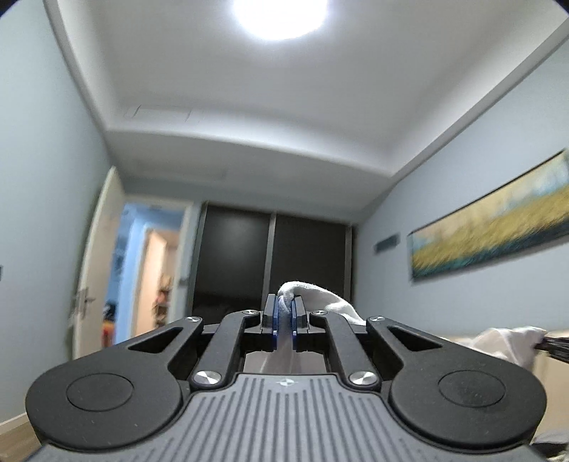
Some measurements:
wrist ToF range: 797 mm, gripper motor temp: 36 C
**How far apart are the spot at pixel 386,126 and the dark wardrobe near 270,259 in real space, point to point?**
roughly 5.4 ft

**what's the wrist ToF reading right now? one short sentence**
The wrist ToF reads 797 mm.

**Along the viewing direction, how far away is the dark wardrobe near 270,259?**
roughly 8.6 ft

**I want to know how far the spot at pixel 215,227 is from the camera.**
roughly 8.5 ft

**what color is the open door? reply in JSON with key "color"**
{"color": "white"}

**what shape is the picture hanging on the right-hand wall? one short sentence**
It's a long rectangle.

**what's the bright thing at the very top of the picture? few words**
a ceiling light

**What's farther from the viewpoint: the spot at pixel 62,267 or the spot at pixel 386,126?**
the spot at pixel 386,126

